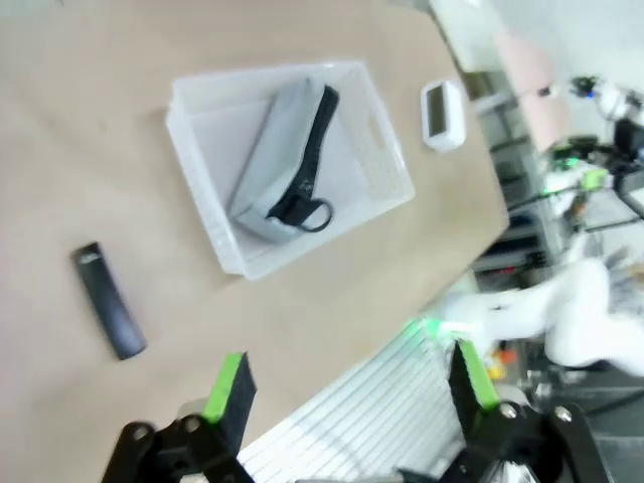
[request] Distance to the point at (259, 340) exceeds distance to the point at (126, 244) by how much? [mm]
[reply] 84 mm, approximately.
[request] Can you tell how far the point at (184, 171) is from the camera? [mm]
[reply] The point at (184, 171) sits about 390 mm away.
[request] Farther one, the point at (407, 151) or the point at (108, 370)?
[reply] Farther: the point at (407, 151)
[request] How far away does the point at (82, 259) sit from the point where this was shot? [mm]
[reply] 285 mm or so.
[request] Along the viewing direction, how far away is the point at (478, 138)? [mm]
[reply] Approximately 826 mm.
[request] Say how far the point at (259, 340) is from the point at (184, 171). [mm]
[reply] I'd say 218 mm.
